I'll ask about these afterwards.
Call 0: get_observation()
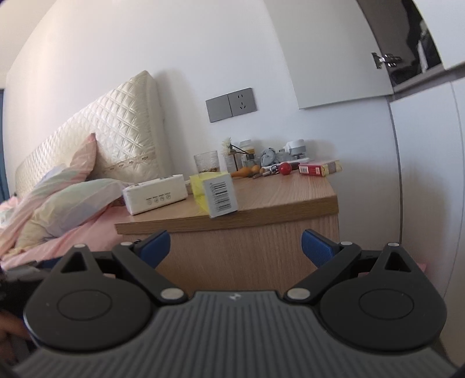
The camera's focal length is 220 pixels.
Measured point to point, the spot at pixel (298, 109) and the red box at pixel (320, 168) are 37cm apart.
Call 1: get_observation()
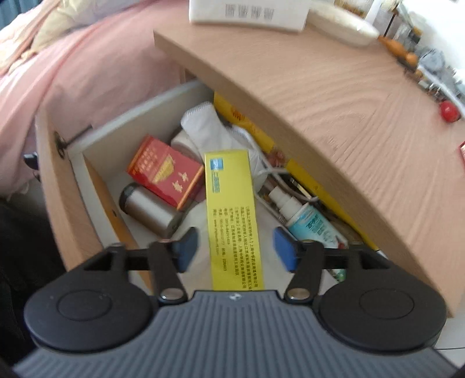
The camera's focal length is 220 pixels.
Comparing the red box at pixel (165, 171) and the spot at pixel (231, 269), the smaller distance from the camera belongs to the spot at pixel (231, 269).
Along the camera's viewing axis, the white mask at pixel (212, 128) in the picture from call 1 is 23cm out.
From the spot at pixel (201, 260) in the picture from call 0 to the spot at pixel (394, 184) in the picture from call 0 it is 70cm.
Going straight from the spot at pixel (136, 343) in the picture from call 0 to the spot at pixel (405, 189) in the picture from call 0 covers 82cm.
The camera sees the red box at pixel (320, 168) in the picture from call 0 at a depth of 38cm.
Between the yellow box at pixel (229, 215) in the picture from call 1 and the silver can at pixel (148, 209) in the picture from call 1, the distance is 10cm.
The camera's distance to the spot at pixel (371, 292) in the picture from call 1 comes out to 5cm.
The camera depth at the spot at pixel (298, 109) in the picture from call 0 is 68cm.
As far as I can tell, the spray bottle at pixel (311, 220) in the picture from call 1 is 22cm from the camera.
